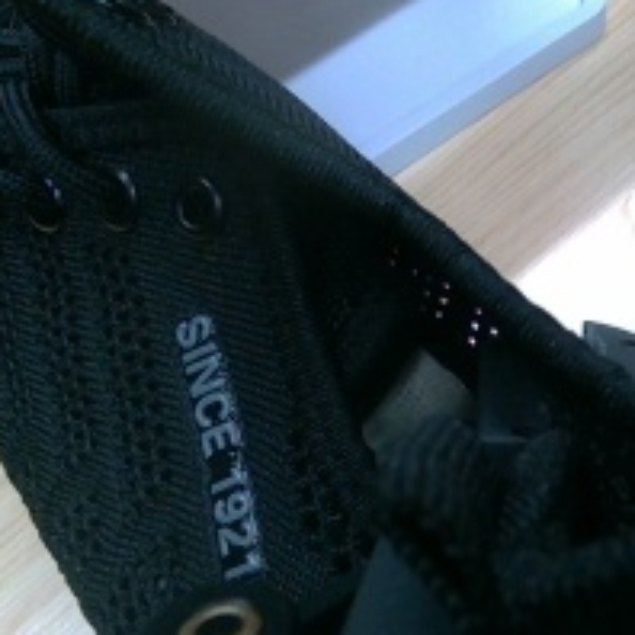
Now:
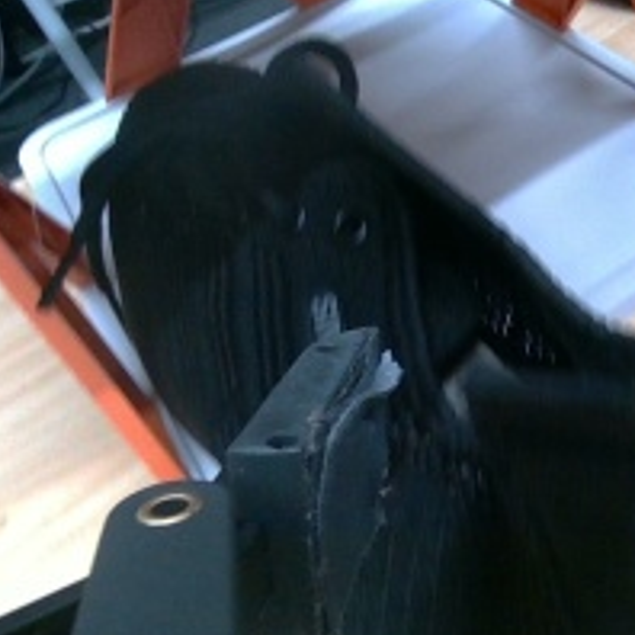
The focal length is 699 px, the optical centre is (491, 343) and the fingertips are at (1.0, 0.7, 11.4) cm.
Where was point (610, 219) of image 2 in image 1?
[455, 43]
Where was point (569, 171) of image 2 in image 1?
[415, 11]
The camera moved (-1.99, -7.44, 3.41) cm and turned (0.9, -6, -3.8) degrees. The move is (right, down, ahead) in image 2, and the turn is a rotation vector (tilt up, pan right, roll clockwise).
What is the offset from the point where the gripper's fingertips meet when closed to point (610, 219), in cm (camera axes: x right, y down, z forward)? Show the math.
In image 1: (455, 43)
Lens distortion: small
With the camera's turn undone = (455, 43) rotated by (-0.9, 6, 3.8) degrees = (548, 56)
Parallax in y = 56 − 219 = -163 px
Pixels from centre = 56 − 343 = -287 px
Depth = (focal length × move down − pixels from centre × move ahead) / parallax = (699 × (-7.44) − (-287) × 3.41) / (-163) = (-5200.56 − (-978.67)) / (-163) = -4221.89 / (-163) = 25.9 cm
Right of the camera = (x − centre x) × depth / focal length = (610 − 491) × 25.9 / 699 = 4.4 cm
Down from the camera = (y − centre y) × depth / focal length = (219 − 343) × 25.9 / 699 = -4.6 cm
Offset = (right, down, depth) − fingertips = (4.4, -4.6, 25.9) − (1.0, 0.7, 11.4) = (3.4, -5.3, 14.5) cm
Is that point where the fingertips would close? no
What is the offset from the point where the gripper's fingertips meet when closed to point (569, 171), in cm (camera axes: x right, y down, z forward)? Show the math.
In image 1: (415, 11)
Lens distortion: small
With the camera's turn undone = (415, 11) rotated by (-0.9, 6, 3.8) degrees = (510, 24)
Parallax in y = 24 − 171 = -147 px
Pixels from centre = 24 − 343 = -319 px
Depth = (focal length × move down − pixels from centre × move ahead) / parallax = (699 × (-7.44) − (-319) × 3.41) / (-147) = (-5200.56 − (-1087.79)) / (-147) = -4112.77 / (-147) = 28.0 cm
Right of the camera = (x − centre x) × depth / focal length = (569 − 491) × 28.0 / 699 = 3.1 cm
Down from the camera = (y − centre y) × depth / focal length = (171 − 343) × 28.0 / 699 = -6.9 cm
Offset = (right, down, depth) − fingertips = (3.1, -6.9, 28.0) − (1.0, 0.7, 11.4) = (2.1, -7.6, 16.6) cm
Is that point where the fingertips would close? no
